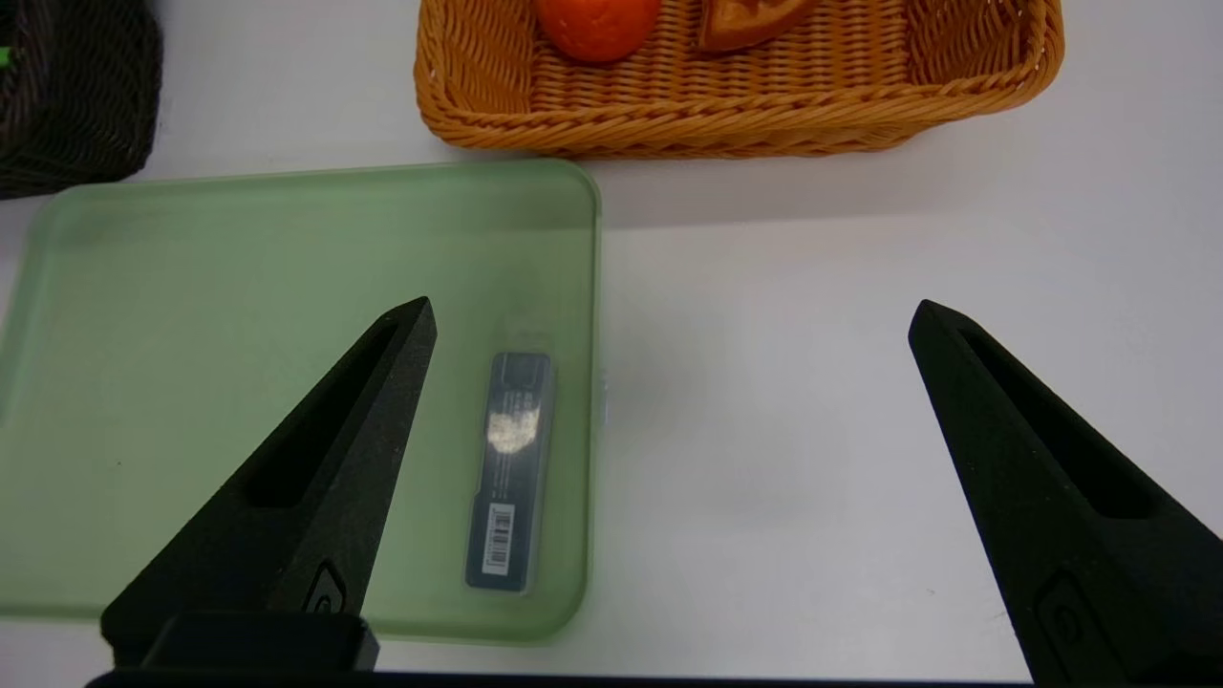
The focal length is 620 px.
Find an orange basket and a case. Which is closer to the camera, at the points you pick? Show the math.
Orange basket: pixel (669, 118), depth ≈ 28.4 cm
Case: pixel (512, 469), depth ≈ 32.0 cm
Compare the depths: 28.4 < 32.0
Closer to the camera: orange basket
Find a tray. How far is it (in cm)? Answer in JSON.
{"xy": [239, 314], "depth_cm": 38.0}
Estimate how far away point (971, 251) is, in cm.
33.4
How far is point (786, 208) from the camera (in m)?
0.354
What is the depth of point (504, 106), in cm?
35.6
